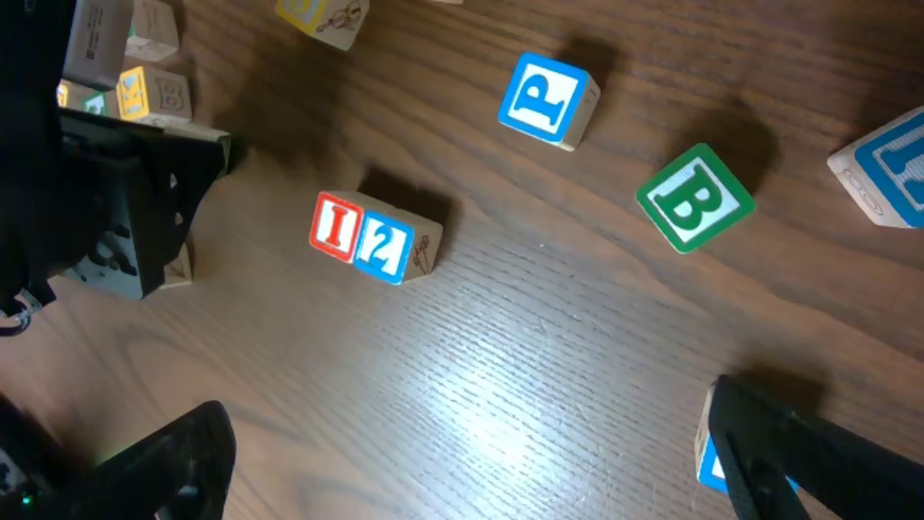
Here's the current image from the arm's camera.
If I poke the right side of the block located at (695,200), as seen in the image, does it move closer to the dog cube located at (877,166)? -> No
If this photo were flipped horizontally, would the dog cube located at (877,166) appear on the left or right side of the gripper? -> Left
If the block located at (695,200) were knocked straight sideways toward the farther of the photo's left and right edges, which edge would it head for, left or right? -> Left
